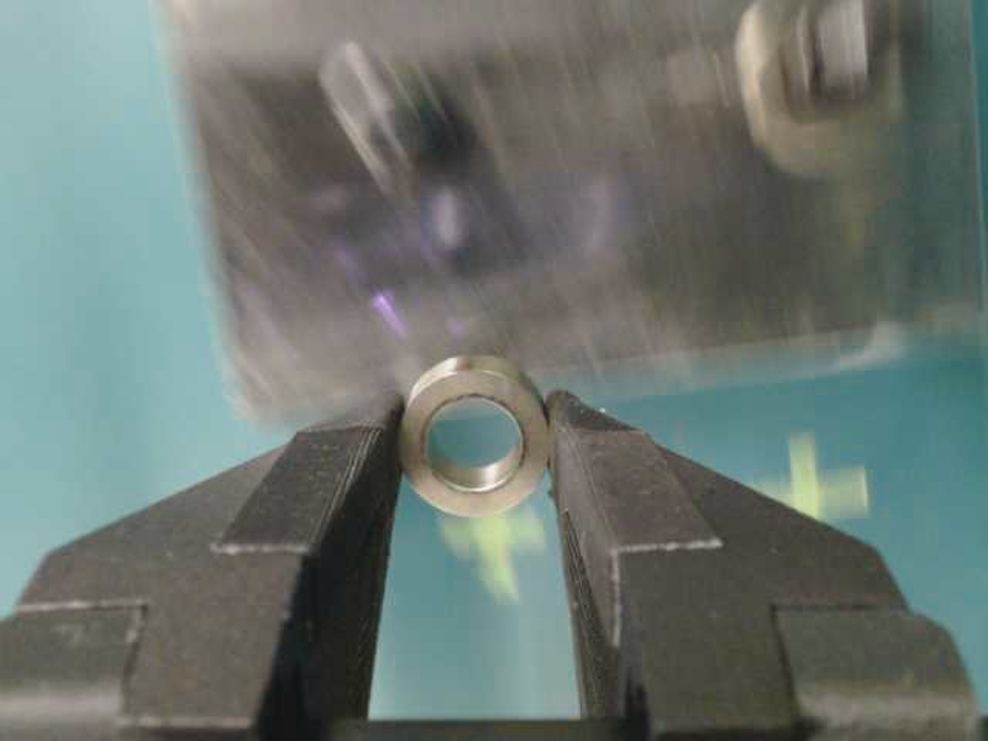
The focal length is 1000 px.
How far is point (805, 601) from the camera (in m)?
0.081
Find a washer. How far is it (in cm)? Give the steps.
Position in the image: (485, 490)
Edge pixels: (474, 357), (474, 516)
Size in the image = 516 − 357 = 159 px
Physical size ≈ 2.5 cm
Distance = focal length × physical size / size in the image = 1000 × 2.5 / 159 = 15.7 cm
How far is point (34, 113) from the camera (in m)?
0.222
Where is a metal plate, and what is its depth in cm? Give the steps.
Position in the image: (575, 189)
Edge pixels: (211, 208), (975, 172)
Size in the image = √((975 − 211)² + (208 − 172)²) = 765 px
Physical size ≈ 15.0 cm
Distance = focal length × physical size / size in the image = 1000 × 15.0 / 765 = 19.6 cm
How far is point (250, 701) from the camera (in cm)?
8.0
